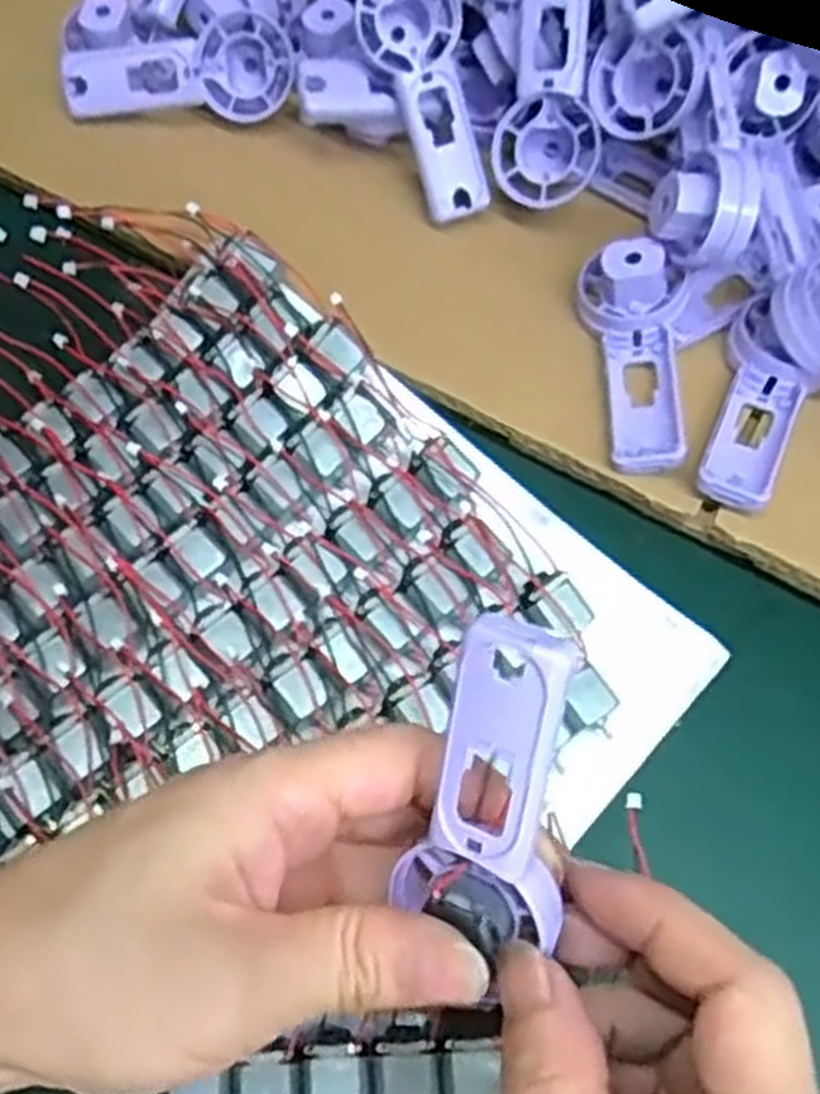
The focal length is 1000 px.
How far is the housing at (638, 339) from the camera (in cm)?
36.0
